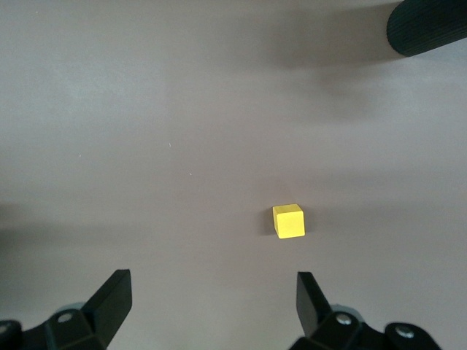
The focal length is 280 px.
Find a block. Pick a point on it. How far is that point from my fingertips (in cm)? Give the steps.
Where the fingertips would meet: pixel (216, 278), depth ≈ 16.4 cm
Block: pixel (290, 221), depth ≈ 52.0 cm
Ahead = object depth − fingertip depth = 52.0 − 16.4 = 35.6 cm
Right of the fingertips ≈ 11.1 cm
Down from the fingertips ≈ 2.3 cm
Distance = √(ahead² + right² + down²) = √(35.6² + 11.1² + 2.3²) = 37.4 cm
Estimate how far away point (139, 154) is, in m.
0.539
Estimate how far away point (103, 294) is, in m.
0.124
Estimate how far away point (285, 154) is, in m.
0.545
